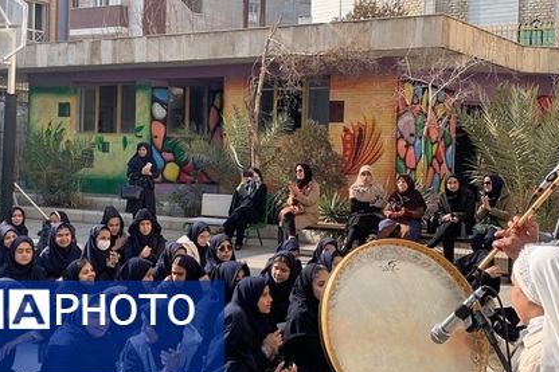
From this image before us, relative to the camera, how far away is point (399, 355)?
359cm

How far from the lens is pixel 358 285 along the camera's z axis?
3.76 metres

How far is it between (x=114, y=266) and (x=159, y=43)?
948 centimetres

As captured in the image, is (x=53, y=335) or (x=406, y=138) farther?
(x=406, y=138)

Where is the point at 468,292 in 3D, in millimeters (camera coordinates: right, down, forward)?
(825, 464, 3753)

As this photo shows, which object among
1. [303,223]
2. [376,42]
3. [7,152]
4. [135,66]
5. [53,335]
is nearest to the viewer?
[53,335]

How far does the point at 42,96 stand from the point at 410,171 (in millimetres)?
9420

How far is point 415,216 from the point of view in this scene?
427 inches

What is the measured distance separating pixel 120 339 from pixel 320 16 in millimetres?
32301

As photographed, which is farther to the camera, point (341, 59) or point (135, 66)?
point (135, 66)

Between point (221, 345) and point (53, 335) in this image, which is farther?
point (53, 335)

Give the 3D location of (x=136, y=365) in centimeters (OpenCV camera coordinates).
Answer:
(-83, 104, 488)

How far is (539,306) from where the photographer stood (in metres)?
2.73

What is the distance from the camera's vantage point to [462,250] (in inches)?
483

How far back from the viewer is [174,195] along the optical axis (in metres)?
16.2

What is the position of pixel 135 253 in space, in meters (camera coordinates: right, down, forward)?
(-1.60, 0.74, 9.34)

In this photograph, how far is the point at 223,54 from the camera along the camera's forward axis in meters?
16.4

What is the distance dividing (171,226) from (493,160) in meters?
5.74

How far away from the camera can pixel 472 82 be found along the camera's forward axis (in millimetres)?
16063

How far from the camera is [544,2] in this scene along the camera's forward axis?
100 ft

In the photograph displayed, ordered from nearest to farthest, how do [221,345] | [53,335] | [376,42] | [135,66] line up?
[221,345] → [53,335] → [376,42] → [135,66]

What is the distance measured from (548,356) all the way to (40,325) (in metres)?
4.44

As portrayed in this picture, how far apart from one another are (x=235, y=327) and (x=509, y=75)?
562 inches
